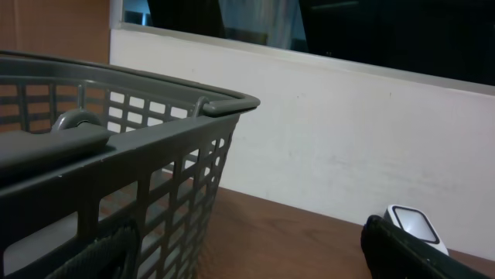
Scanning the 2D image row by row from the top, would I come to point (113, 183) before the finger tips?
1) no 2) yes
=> 2
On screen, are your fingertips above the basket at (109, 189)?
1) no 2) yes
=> 1
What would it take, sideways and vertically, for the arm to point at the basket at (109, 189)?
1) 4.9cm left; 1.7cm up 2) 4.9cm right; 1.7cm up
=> 1
